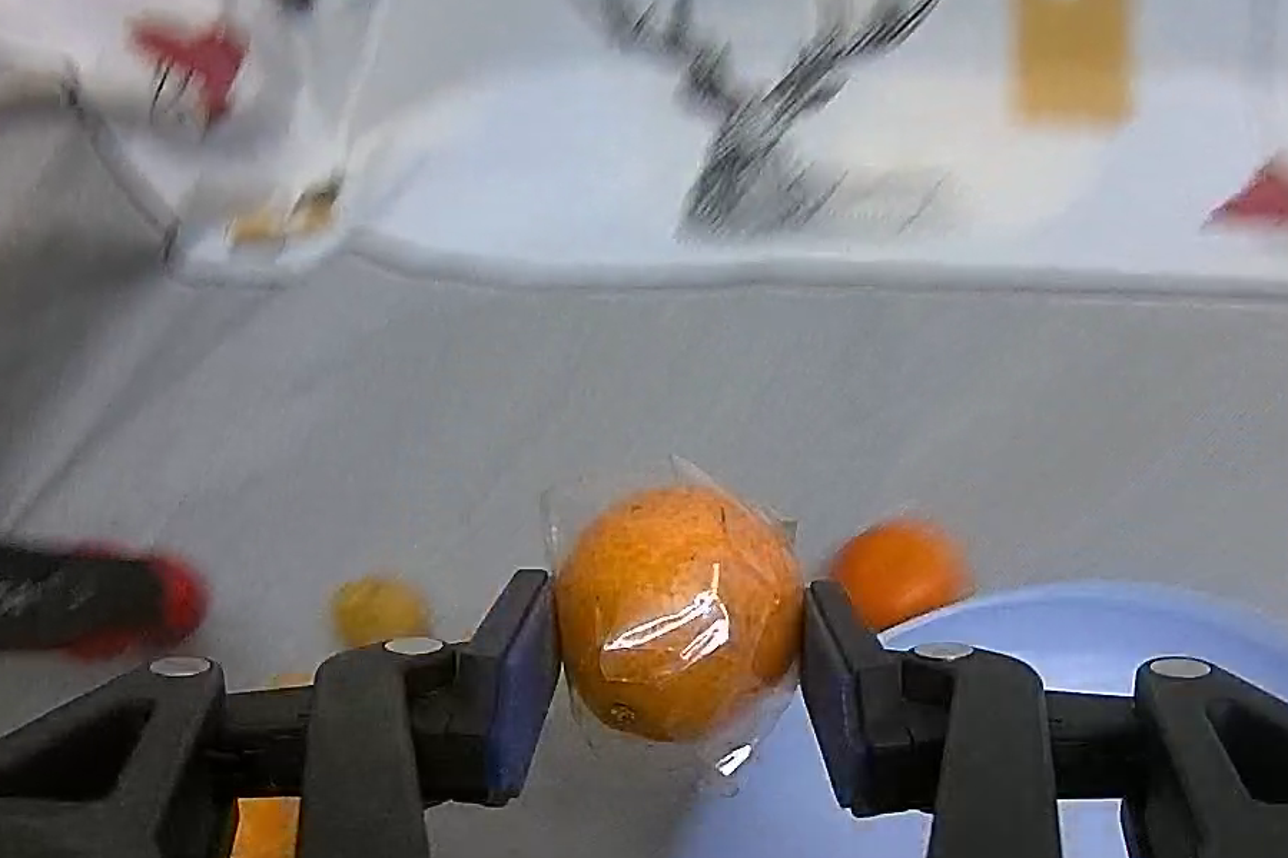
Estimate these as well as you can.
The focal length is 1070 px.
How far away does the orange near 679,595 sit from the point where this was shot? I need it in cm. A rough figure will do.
Approx. 13 centimeters.
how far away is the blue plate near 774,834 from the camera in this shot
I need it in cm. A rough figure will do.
Approx. 24 centimeters.
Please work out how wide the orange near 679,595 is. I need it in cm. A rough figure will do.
Approx. 3 centimeters.
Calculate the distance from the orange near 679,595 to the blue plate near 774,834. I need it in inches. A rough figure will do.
Approx. 6 inches.
